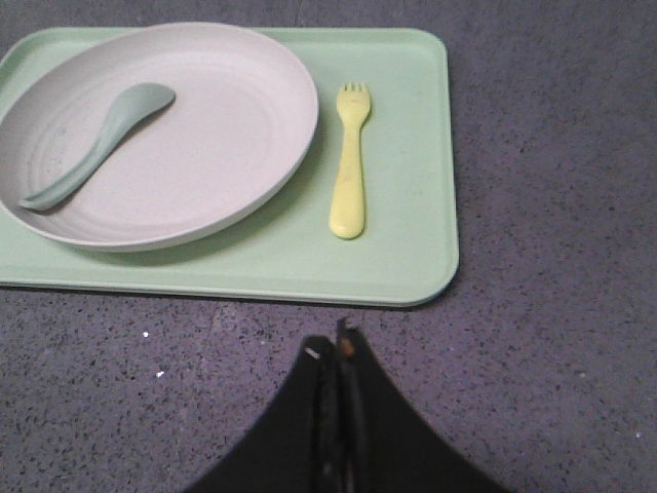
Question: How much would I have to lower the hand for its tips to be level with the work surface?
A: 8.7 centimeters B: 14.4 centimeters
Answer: B

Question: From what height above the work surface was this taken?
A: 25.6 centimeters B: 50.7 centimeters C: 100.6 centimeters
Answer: A

